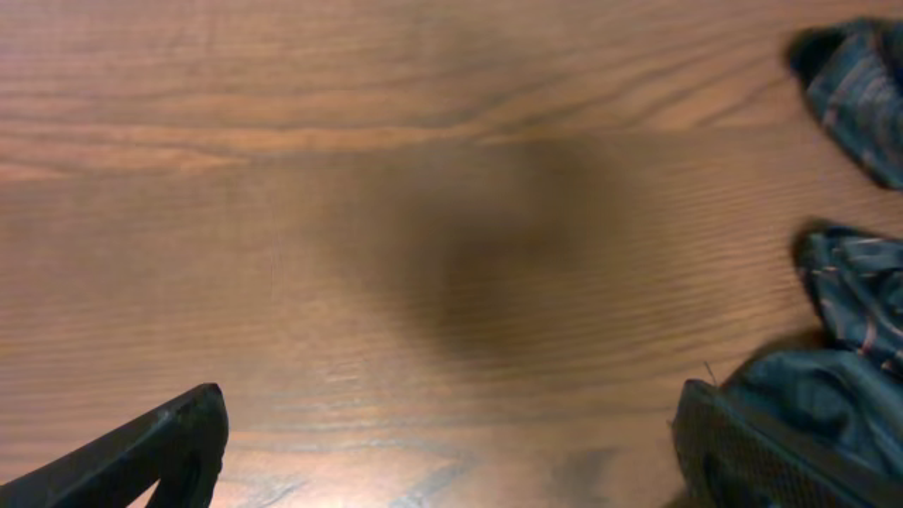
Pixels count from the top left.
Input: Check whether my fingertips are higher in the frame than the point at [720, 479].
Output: yes
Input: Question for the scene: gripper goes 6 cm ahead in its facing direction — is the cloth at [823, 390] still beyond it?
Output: yes
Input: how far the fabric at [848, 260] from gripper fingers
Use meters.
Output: about 0.286 m
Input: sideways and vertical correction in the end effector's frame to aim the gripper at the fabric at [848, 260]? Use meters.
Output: 0.230 m to the right and 0.041 m down
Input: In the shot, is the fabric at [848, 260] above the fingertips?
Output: yes
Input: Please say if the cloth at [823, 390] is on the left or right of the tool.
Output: right
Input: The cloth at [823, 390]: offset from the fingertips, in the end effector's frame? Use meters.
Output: 0.199 m to the right, 0.096 m down and 0.118 m forward
